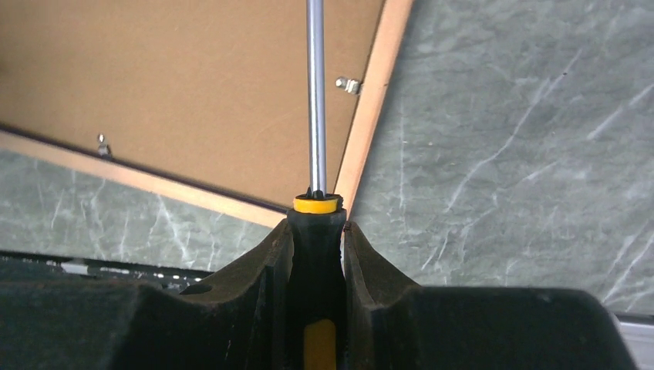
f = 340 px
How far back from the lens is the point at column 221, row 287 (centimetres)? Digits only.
7.2

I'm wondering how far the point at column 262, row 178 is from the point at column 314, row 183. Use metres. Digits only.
0.147

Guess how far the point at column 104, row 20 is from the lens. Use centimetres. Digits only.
23.1

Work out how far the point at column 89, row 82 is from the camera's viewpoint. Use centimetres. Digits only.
25.2

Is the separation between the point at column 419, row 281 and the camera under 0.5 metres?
yes

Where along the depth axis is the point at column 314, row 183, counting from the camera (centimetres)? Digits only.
12.1

